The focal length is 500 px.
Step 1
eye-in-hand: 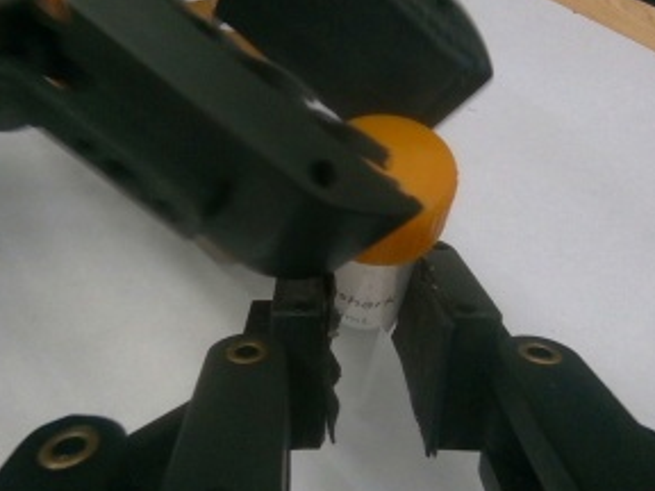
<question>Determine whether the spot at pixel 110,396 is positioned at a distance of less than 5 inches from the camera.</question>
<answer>no</answer>
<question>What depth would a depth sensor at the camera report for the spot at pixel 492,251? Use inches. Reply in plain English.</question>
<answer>Judging by eye, the spot at pixel 492,251 is 9.7 inches from the camera.</answer>
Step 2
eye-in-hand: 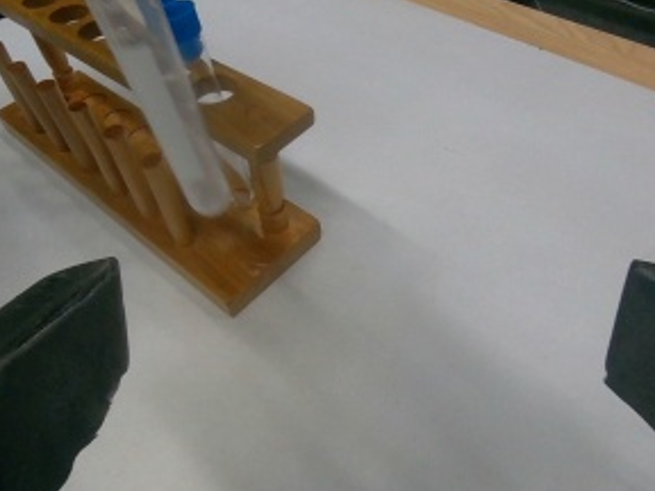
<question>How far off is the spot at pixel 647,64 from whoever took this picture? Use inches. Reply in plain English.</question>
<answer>The estimated depth of the spot at pixel 647,64 from the camera is 16.1 inches.</answer>
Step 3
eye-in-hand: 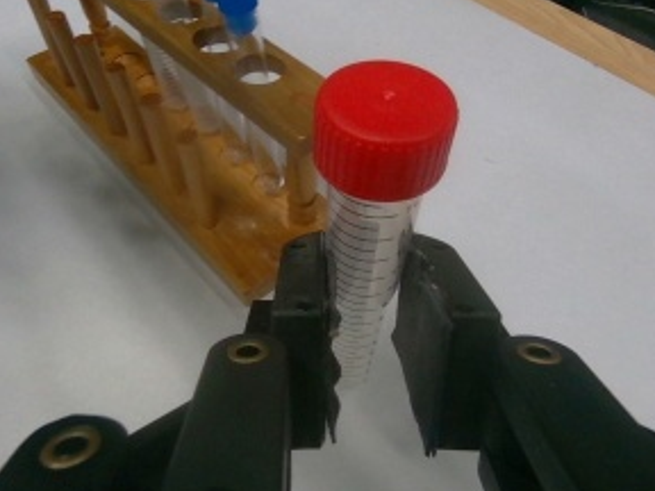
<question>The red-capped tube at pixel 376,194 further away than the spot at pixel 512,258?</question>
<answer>no</answer>
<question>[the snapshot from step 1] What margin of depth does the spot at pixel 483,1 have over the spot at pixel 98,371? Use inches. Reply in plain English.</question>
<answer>The distance from the camera to the spot at pixel 483,1 minus the distance to the spot at pixel 98,371 comes out to 6.8 inches.</answer>
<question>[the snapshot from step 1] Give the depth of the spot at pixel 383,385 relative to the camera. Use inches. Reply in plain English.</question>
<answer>From the lens, the spot at pixel 383,385 is about 8.1 inches away.</answer>
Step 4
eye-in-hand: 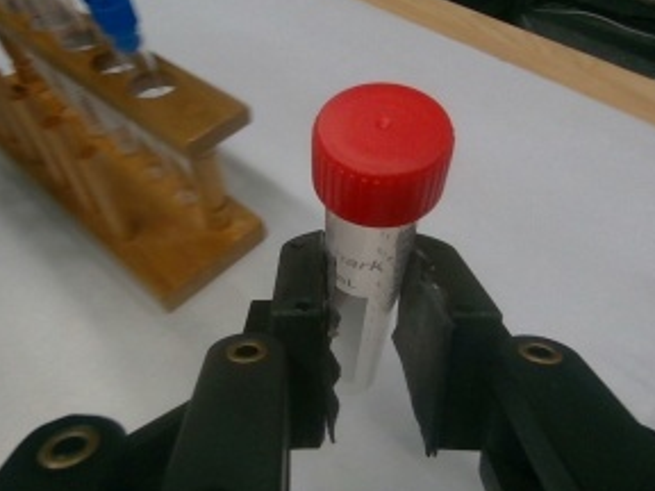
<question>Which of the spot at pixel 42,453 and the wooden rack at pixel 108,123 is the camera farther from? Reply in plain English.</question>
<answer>As for the spot at pixel 42,453 and the wooden rack at pixel 108,123, the farther away is the wooden rack at pixel 108,123.</answer>
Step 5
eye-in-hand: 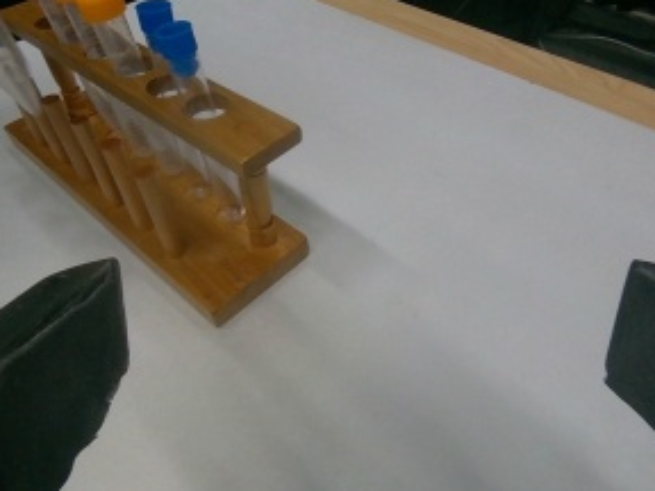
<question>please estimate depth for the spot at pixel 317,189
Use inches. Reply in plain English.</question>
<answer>The spot at pixel 317,189 appears at a camera distance of 12.6 inches.</answer>
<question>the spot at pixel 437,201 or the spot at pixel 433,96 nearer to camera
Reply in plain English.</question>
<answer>Of the two, the spot at pixel 437,201 and the spot at pixel 433,96, the one nearest the camera is the spot at pixel 437,201.</answer>
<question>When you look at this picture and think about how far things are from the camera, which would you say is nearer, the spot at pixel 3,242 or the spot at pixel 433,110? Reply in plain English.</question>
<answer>Of the spot at pixel 3,242 and the spot at pixel 433,110, nearest the camera position is the spot at pixel 3,242.</answer>
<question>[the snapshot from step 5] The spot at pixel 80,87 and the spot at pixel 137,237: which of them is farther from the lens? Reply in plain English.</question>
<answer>Looking at the spot at pixel 80,87 and the spot at pixel 137,237, the one further back is the spot at pixel 80,87.</answer>
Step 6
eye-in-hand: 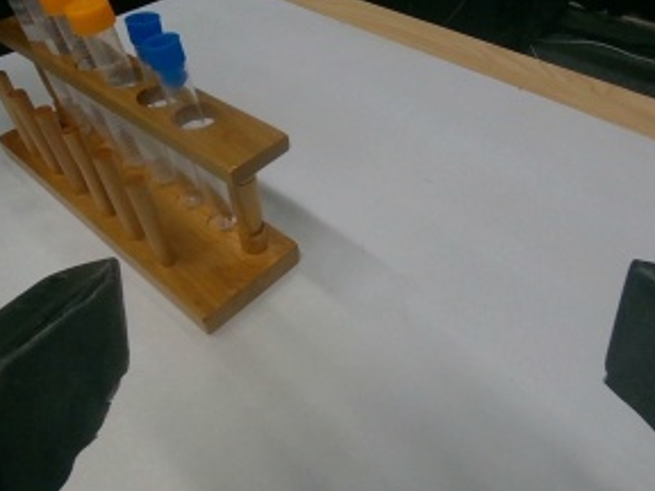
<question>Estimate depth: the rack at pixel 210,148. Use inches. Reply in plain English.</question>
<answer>The rack at pixel 210,148 lies at roughly 8.5 inches from the camera.</answer>
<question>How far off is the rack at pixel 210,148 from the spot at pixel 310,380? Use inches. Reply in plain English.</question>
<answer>From the spot at pixel 310,380 to the rack at pixel 210,148 it is 4.6 inches.</answer>
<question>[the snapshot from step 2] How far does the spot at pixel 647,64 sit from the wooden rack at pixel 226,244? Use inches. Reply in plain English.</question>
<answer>Taking depth into account, the wooden rack at pixel 226,244 and the spot at pixel 647,64 are 14.9 inches apart.</answer>
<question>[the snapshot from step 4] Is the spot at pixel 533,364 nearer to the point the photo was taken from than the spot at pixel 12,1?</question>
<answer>yes</answer>
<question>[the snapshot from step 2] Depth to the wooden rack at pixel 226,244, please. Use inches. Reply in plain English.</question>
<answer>The wooden rack at pixel 226,244 is at a depth of 10.0 inches.</answer>
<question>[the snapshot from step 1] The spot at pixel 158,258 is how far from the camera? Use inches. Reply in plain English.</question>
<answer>Along the camera's viewing axis, the spot at pixel 158,258 is 9.2 inches out.</answer>
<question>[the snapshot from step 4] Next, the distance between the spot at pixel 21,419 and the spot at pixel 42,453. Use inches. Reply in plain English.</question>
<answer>The Euclidean distance from the spot at pixel 21,419 to the spot at pixel 42,453 measures 7.4 inches.</answer>
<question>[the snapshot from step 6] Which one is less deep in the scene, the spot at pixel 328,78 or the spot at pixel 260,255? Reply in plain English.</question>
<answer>Out of the spot at pixel 328,78 and the spot at pixel 260,255, closest to the camera is the spot at pixel 260,255.</answer>
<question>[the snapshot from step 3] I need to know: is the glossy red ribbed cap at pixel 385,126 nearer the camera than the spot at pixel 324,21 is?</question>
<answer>yes</answer>
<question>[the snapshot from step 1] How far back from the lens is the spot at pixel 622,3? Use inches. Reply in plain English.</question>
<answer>In camera coordinates, the spot at pixel 622,3 has a depth of 16.5 inches.</answer>
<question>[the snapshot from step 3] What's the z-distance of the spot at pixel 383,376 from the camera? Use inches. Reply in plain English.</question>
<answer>The camera is separated from the spot at pixel 383,376 by 8.6 inches.</answer>
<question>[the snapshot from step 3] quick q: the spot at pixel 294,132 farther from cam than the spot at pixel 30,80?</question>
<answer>no</answer>
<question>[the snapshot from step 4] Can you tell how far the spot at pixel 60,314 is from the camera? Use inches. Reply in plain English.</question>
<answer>The camera sees the spot at pixel 60,314 at a depth of 9.5 inches.</answer>
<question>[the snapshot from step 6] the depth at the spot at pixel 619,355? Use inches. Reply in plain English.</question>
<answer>The spot at pixel 619,355 has a depth from the camera of 3.4 inches.</answer>
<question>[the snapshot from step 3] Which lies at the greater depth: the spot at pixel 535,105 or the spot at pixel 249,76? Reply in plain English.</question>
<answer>In terms of distance to the camera, between the spot at pixel 535,105 and the spot at pixel 249,76 the larger belongs to the spot at pixel 535,105.</answer>
